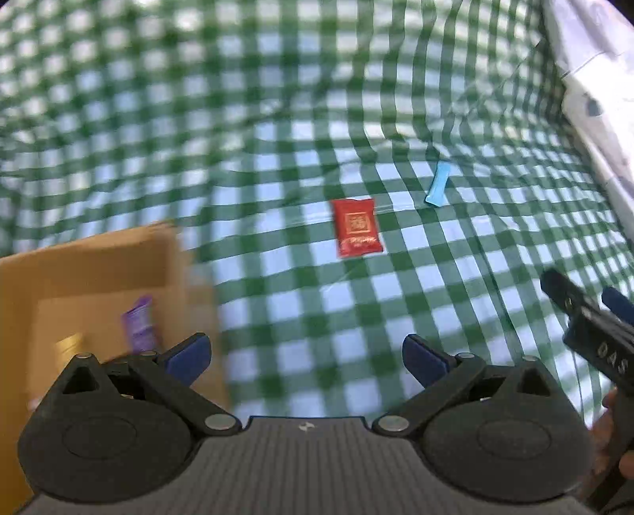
What's the distance to pixel [222, 503] from the camera position?
Answer:
3.5 cm
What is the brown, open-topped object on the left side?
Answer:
A cardboard box
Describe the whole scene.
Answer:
A green and white checked cloth covers the surface, with a small red packet and a small light blue item lying on it. On the left is an open cardboard box with a purple-wrapped item and a yellow item inside. Black gripper jaws reach in from the bottom, and part of another black device with a hand near it is visible at the right.
does the checked cloth at [356, 317] sit closer to the lens than the cardboard box at [91, 269] does
(yes/no)
Answer:
no
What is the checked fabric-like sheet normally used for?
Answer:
Covering a table
So how far away from us is pixel [152, 84] in this picture?
Answer:
35.0 cm
